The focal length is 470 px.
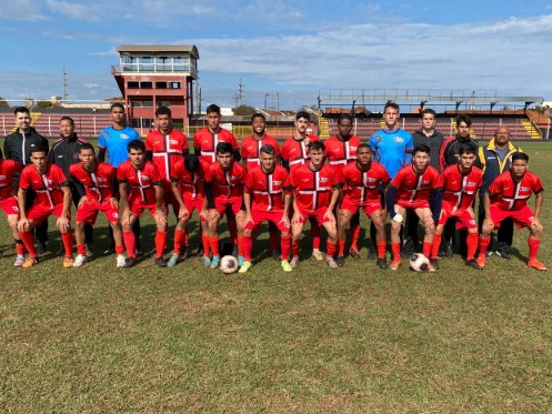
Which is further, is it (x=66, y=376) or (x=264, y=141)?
(x=264, y=141)

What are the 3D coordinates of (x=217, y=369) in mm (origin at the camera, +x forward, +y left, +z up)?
(3458, 444, -1222)

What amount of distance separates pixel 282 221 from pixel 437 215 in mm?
2191

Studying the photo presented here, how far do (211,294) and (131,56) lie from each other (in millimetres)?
54985

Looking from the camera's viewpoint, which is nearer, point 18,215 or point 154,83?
point 18,215

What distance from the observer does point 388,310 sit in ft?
15.2

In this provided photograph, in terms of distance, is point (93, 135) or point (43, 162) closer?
point (43, 162)

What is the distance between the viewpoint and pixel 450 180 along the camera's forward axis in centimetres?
629

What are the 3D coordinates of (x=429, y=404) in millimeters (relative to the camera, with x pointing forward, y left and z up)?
(3086, -1014, -1310)

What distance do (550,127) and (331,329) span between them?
203 feet

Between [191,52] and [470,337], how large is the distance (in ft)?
183

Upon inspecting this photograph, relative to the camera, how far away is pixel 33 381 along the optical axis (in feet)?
10.6

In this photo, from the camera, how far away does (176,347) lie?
12.4 ft

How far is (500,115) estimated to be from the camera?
192ft

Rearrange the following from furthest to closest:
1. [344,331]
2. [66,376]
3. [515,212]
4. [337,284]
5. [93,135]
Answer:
[93,135]
[515,212]
[337,284]
[344,331]
[66,376]

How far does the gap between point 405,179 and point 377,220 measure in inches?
26.5

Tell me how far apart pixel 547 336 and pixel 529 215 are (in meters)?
2.68

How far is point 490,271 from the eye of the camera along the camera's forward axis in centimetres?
596

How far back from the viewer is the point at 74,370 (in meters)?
3.40

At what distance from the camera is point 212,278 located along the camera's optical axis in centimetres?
560

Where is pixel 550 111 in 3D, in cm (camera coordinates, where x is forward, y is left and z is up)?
(7154, -4088, 1421)

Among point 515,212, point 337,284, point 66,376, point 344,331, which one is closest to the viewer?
point 66,376

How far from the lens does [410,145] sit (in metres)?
6.86
